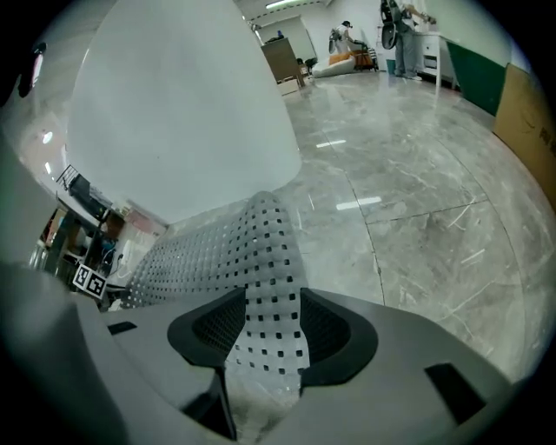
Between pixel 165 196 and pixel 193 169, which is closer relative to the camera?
pixel 193 169

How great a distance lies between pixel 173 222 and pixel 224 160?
411mm

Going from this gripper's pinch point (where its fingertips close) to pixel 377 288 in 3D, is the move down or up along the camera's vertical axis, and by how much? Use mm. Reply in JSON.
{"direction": "down", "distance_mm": 42}

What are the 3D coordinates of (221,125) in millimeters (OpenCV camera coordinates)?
(-103, -185, 206)

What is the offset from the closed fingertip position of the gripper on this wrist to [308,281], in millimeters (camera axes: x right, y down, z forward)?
(60, 40, 91)

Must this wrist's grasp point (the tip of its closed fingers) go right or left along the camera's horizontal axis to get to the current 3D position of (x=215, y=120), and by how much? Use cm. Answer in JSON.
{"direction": "left", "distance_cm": 10.4}

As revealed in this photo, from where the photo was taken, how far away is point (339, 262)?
0.20 m

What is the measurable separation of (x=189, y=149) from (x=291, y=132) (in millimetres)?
234

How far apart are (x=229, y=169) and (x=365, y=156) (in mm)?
351

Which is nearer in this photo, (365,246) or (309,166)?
(365,246)

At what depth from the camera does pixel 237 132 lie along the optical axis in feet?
0.72

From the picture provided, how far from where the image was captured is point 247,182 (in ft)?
1.06

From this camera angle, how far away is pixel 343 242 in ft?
0.68

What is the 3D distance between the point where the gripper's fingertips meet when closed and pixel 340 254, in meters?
0.15

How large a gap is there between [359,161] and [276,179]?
221 mm

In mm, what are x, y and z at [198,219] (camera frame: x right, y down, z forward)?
(-264, -12, 413)

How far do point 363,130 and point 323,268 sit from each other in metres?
0.48

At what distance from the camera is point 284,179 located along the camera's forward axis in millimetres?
328

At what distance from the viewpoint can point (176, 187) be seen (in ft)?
1.06

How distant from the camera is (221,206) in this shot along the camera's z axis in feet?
1.30

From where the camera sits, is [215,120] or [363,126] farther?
[363,126]

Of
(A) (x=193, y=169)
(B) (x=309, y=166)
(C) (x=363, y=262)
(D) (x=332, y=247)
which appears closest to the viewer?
(C) (x=363, y=262)

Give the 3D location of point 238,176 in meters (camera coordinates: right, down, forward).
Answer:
(-0.092, -0.114, 0.309)

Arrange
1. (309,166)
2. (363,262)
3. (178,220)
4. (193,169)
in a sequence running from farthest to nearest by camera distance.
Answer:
(178,220)
(309,166)
(193,169)
(363,262)

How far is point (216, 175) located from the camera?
30.0 centimetres

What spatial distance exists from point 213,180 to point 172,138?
139 millimetres

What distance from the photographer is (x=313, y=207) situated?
269mm
